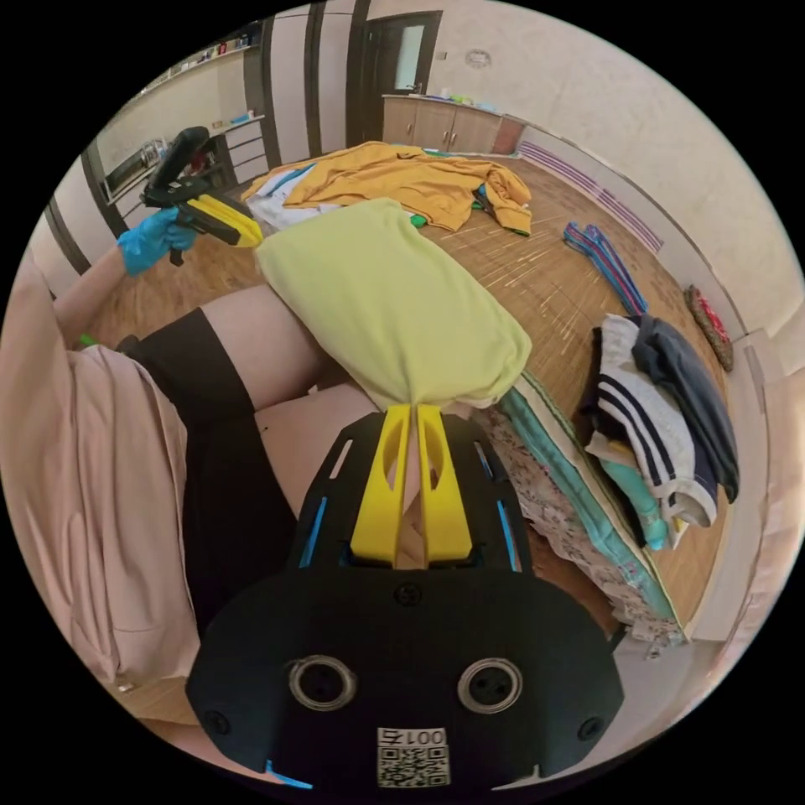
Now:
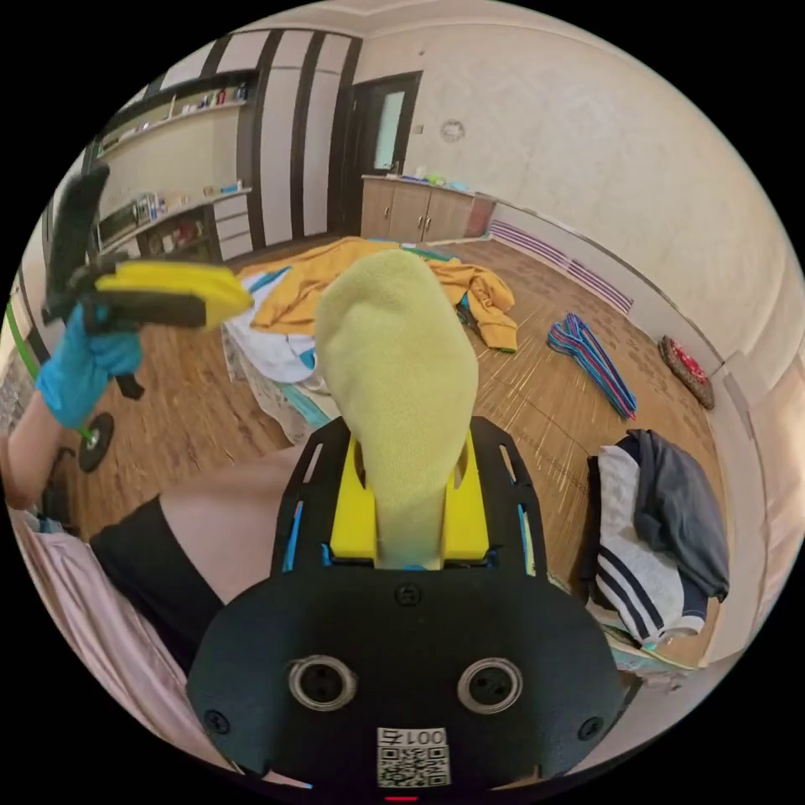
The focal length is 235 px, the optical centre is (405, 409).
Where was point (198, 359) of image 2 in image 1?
[220, 270]
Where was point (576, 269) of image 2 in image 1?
[606, 199]
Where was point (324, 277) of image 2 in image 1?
[349, 167]
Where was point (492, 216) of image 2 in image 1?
[521, 137]
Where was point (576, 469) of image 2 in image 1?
[580, 330]
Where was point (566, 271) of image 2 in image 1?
[596, 198]
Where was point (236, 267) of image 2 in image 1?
[252, 189]
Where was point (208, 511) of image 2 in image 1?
[244, 303]
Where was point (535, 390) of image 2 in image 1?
[545, 265]
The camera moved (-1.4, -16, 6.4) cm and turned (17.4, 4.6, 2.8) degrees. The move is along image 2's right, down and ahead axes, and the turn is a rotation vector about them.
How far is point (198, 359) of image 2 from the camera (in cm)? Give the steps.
In image 1: (220, 270)
Lens distortion: too large to triangulate
Depth ≈ 106.9 cm
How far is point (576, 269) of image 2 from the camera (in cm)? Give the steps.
In image 1: (606, 199)
Lens distortion: too large to triangulate
Depth ≈ 128.1 cm
